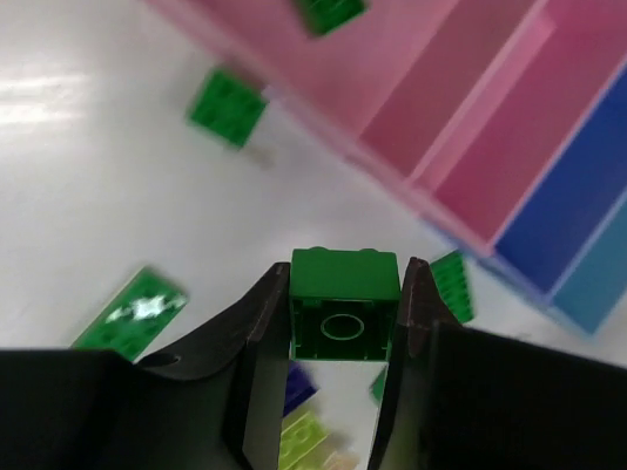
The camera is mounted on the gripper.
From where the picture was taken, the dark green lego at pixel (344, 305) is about 10.5 centimeters away.
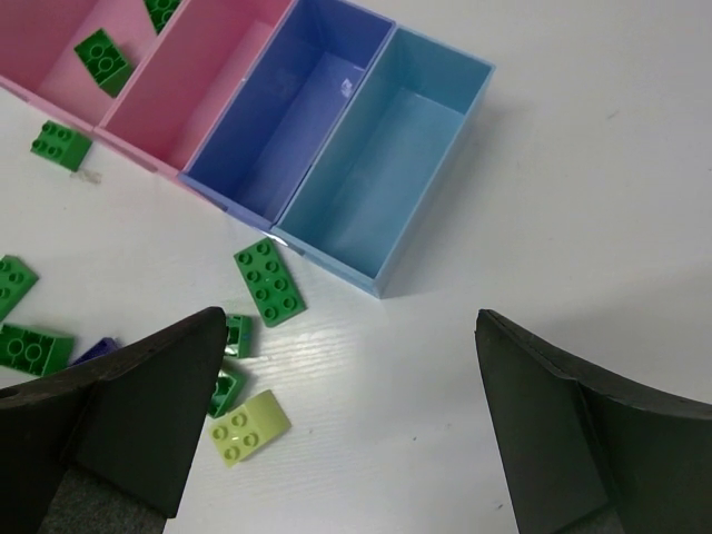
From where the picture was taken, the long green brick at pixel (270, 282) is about 33.6 centimeters away.
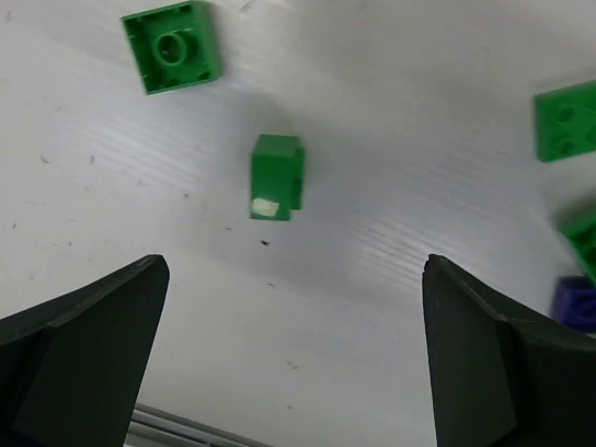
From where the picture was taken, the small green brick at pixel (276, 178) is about 19.1 centimeters away.
